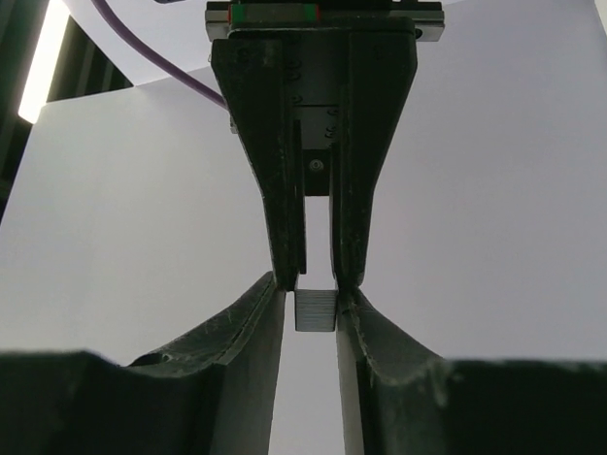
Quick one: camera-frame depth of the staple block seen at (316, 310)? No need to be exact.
124 mm
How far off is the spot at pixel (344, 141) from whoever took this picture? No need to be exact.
130 mm
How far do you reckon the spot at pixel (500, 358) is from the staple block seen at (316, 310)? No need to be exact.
530 mm
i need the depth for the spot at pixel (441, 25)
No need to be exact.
145 mm
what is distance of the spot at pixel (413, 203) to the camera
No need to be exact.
667 mm
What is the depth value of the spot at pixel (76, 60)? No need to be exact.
2282 mm
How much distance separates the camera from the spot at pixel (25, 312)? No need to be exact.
825 mm
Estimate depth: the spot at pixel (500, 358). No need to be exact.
556 mm
